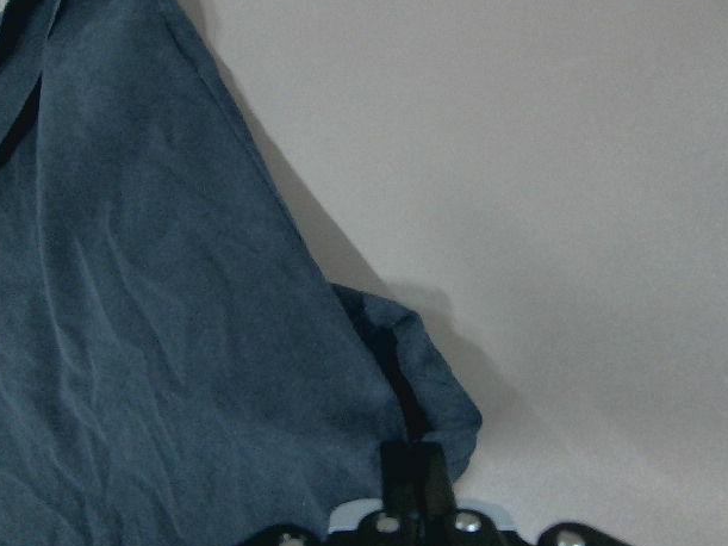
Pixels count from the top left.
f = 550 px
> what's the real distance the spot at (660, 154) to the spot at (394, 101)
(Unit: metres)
0.097
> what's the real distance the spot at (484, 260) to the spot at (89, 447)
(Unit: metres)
0.213
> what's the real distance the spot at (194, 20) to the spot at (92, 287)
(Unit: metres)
0.140
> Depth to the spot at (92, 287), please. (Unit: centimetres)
26.6
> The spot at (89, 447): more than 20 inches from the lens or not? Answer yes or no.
no
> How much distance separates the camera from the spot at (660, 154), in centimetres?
17.2
